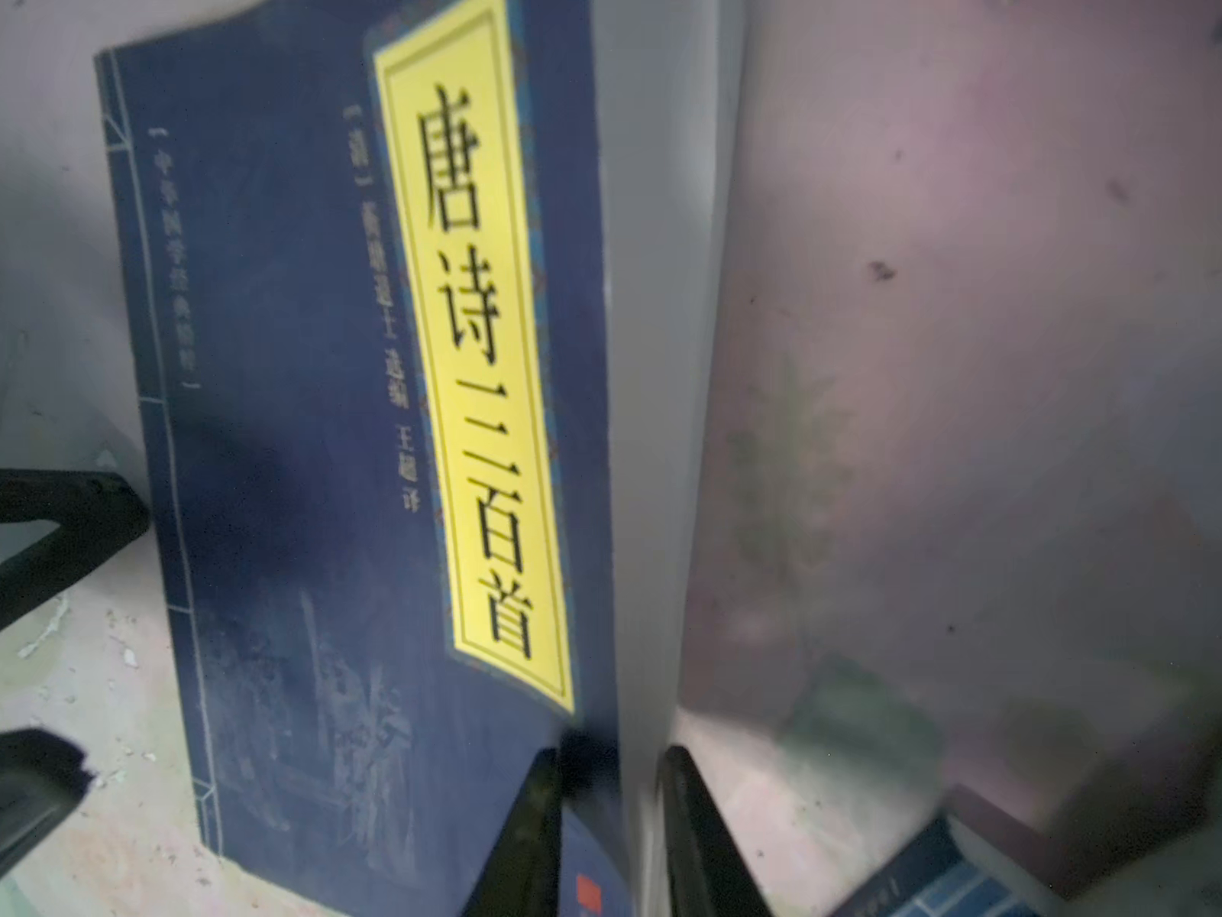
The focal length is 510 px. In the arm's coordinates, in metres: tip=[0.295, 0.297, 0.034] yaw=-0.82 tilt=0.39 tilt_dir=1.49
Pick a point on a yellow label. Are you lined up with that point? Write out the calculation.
Yellow label: at (447, 78)
Going straight down, the gripper lands at: (597, 750)
Error right in the image ≈ -0.021 m
Error up in the image ≈ 0.104 m
Image right, in the arm's axes = (cos(yaw), sin(yaw)) = (cos(-0.82), sin(-0.82)) = (0.682, -0.731)
Image up, in the arm's axes = (-sin(yaw), cos(yaw)) = (0.731, 0.682)
Move = error right × image right + error up × image up = -0.021 × (0.682, -0.731) + 0.104 × (0.731, 0.682) = (0.062, 0.086) m
Goal = tip + move = (0.295, 0.297) + (0.062, 0.086) = (0.357, 0.383) m
Distance to move = √(0.062² + 0.086²) = 0.106 m
Lined up (within 0.02 m)? 0.106 ≥ 0.02, so no
